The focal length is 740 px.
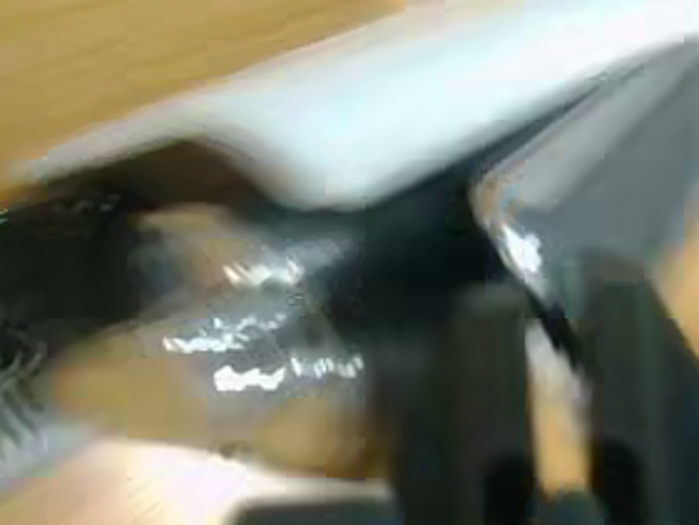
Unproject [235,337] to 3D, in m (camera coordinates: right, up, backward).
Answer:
(-0.022, -0.015, -0.159)

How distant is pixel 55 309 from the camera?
290mm

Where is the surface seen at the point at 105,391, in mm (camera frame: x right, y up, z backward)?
(-51, -29, -178)

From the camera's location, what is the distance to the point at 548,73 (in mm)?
174

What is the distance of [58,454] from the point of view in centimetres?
29.2

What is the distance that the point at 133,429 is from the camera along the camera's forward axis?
0.589ft

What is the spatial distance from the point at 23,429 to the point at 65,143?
0.355 feet

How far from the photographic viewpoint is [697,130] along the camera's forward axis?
0.196 meters

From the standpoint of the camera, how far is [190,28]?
35.1cm

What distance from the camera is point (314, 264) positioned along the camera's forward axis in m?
0.161

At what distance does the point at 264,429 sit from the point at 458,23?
104 millimetres

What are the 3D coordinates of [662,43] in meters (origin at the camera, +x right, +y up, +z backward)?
(0.086, 0.062, -0.199)

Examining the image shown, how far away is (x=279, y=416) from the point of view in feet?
0.545

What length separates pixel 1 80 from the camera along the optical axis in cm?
31.0
